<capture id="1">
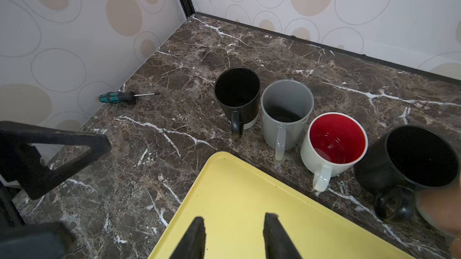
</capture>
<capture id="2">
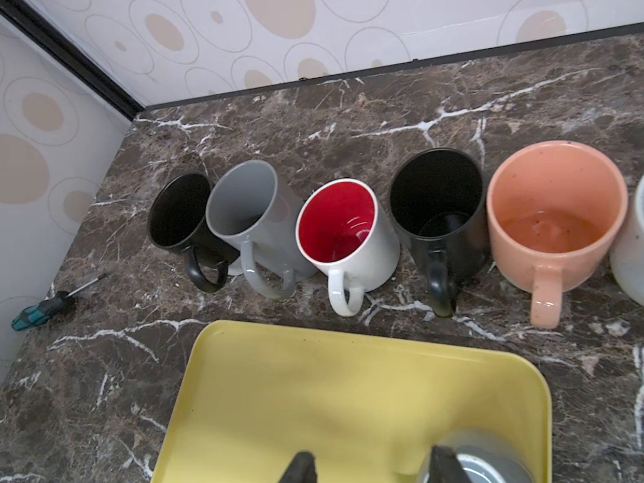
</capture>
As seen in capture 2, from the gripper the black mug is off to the right.
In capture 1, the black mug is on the right.
